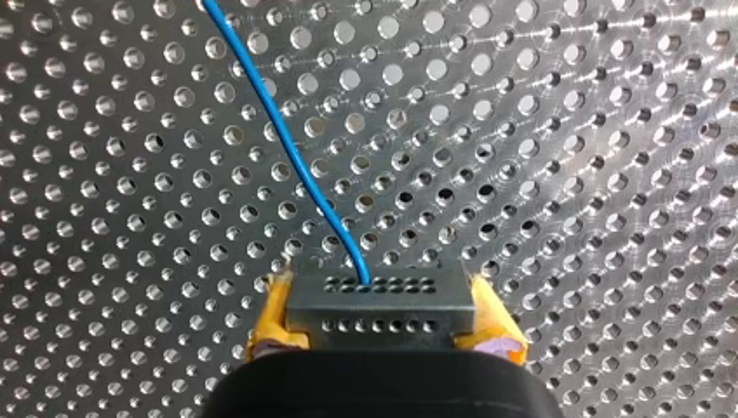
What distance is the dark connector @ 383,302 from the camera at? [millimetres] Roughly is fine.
132 mm
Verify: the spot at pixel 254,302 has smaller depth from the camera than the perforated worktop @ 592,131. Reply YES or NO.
NO
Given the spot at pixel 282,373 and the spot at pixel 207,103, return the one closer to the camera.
the spot at pixel 282,373
